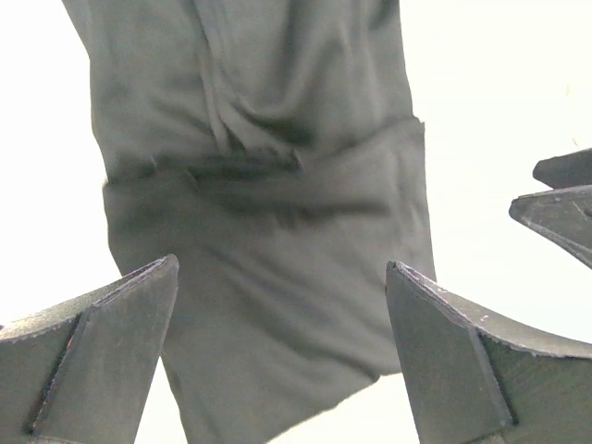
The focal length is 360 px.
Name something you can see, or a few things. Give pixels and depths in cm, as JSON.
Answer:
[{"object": "shirt", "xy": [268, 203], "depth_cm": 25.2}]

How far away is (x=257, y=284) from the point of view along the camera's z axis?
25.5 centimetres

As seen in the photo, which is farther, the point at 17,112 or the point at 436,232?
the point at 436,232

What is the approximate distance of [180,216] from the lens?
22.5 cm

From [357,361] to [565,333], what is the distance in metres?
0.347

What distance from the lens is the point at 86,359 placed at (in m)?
0.085

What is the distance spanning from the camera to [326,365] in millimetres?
292

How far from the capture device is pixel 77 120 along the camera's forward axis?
0.637 ft

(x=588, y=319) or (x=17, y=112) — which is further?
(x=588, y=319)

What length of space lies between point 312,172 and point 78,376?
207 mm

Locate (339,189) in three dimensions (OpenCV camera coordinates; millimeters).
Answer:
(34, -27, 278)

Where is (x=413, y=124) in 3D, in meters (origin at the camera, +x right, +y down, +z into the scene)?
(0.100, -0.085, 0.306)

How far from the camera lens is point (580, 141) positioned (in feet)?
1.373

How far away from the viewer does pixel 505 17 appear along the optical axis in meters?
0.346

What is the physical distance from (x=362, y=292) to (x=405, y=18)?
0.226 meters

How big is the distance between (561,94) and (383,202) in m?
0.282

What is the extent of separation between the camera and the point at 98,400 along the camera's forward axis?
91 millimetres
